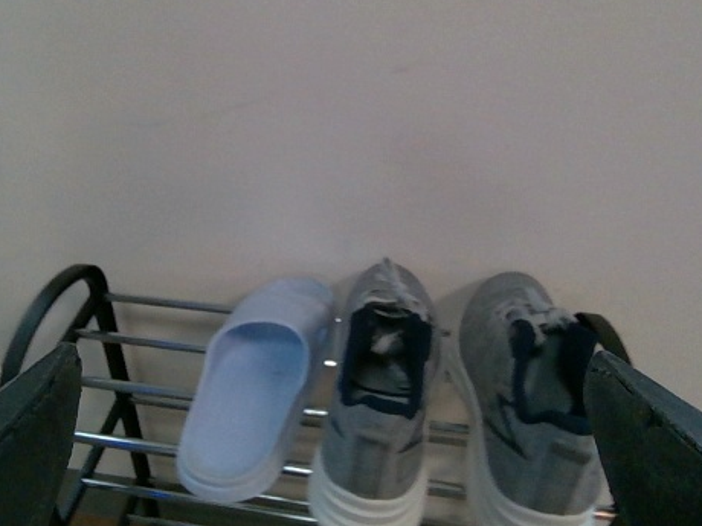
How far away along the pointing direction is the sandal from the gripper fingertips?
Options: 0.466 m | 0.736 m | 1.163 m | 0.294 m
0.294 m
Gripper needs to face the sandal. What's the shift across and up/down?
Options: right: 0.036 m and down: 0.293 m | right: 0.036 m and up: 0.293 m | left: 0.036 m and down: 0.293 m | left: 0.036 m and up: 0.293 m
left: 0.036 m and down: 0.293 m
